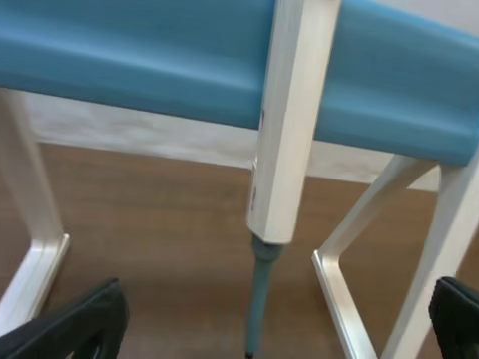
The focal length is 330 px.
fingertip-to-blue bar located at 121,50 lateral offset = Left by 2.8 inches
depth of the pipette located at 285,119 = 5.2 inches
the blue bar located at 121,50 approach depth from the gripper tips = 3.1 inches
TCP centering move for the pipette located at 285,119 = Right by 0.1 inches and up by 1.3 inches
